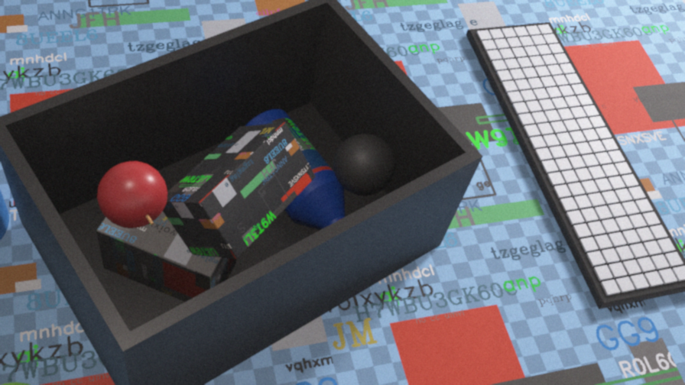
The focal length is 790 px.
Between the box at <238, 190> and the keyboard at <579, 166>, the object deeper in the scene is the keyboard.
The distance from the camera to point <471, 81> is 1068 millimetres.
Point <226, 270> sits 822 millimetres from the camera.
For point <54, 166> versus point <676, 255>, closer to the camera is point <54, 166>.
